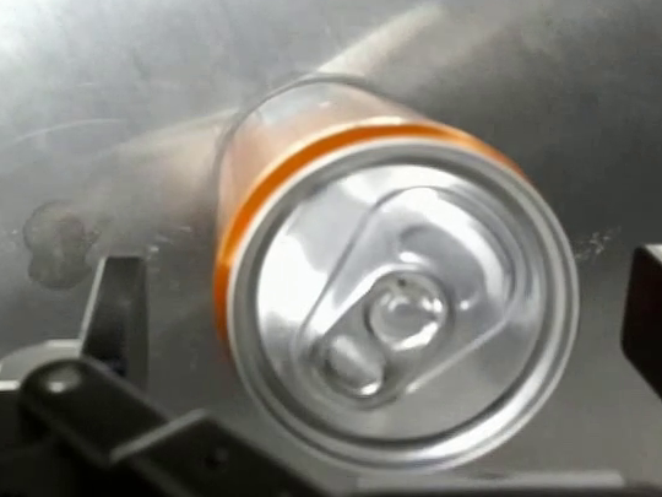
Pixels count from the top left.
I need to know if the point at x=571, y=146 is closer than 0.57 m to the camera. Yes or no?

Yes.

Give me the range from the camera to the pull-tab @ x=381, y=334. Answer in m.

0.155 m.

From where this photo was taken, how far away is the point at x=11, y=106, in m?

0.222 m.

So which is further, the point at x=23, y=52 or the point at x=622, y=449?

The point at x=622, y=449.

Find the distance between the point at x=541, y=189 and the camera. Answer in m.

0.245 m.

